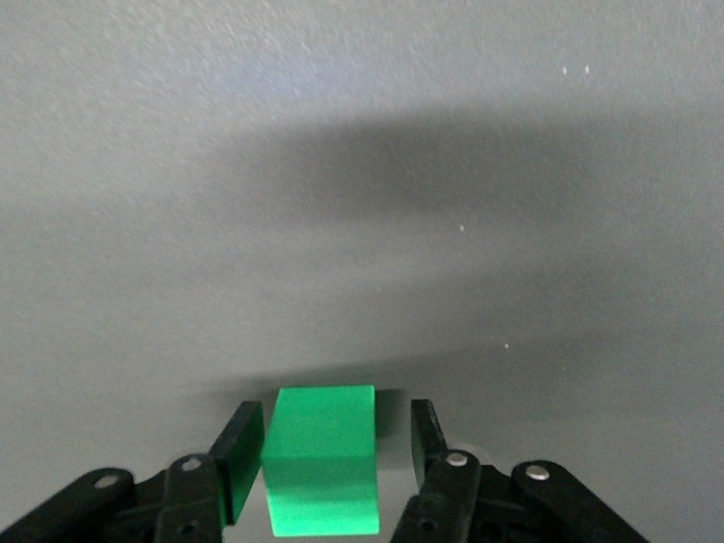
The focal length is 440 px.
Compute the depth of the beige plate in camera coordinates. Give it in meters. No beige plate in view
